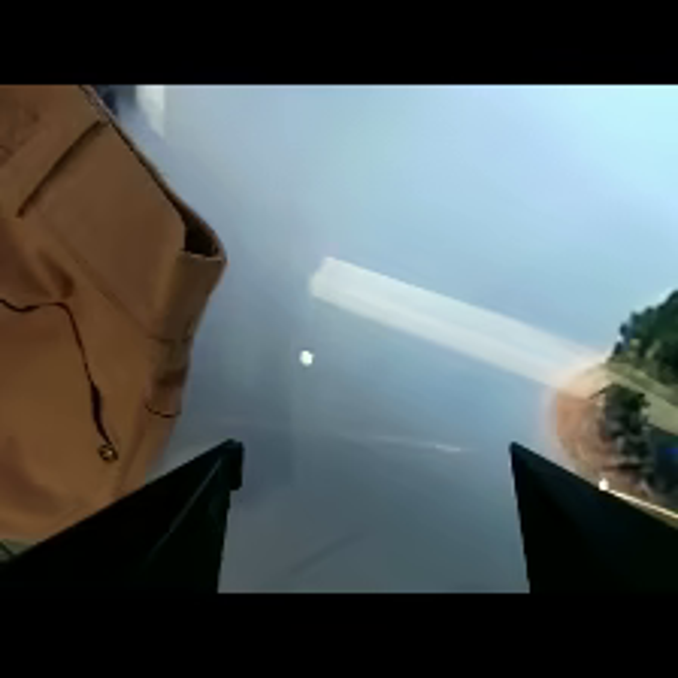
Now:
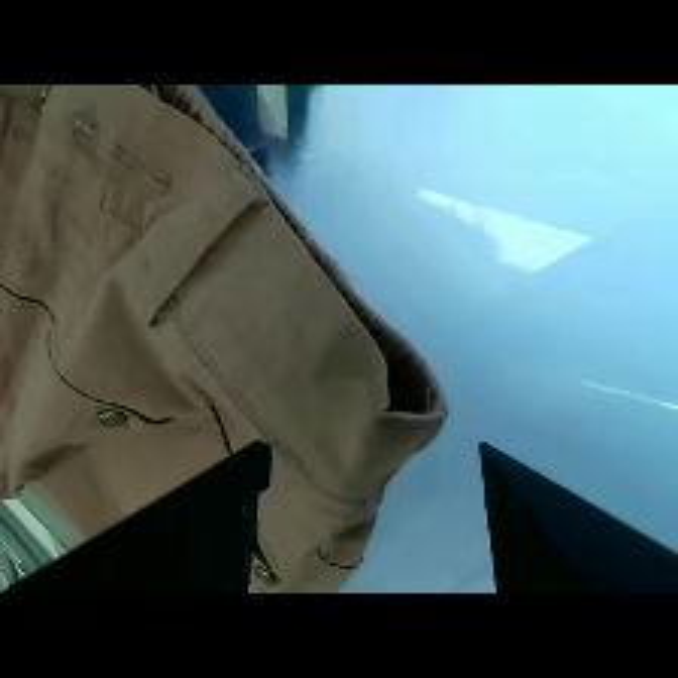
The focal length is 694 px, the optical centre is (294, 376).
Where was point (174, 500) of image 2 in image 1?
on the gripper
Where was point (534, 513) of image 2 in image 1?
on the gripper
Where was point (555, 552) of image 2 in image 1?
on the gripper
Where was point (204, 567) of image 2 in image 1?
on the gripper
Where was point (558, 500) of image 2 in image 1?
on the gripper
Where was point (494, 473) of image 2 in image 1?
on the gripper
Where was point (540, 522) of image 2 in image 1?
on the gripper
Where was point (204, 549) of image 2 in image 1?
on the gripper
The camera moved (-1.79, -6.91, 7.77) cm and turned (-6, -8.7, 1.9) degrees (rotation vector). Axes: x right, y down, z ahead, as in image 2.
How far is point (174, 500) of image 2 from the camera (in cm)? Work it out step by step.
Same point in image 1: it moves with the camera, so can't triangulate
Depth by eye ≈ 13.0 cm
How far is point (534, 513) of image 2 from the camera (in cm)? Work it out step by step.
Same point in image 1: it moves with the camera, so can't triangulate
Depth by eye ≈ 12.7 cm
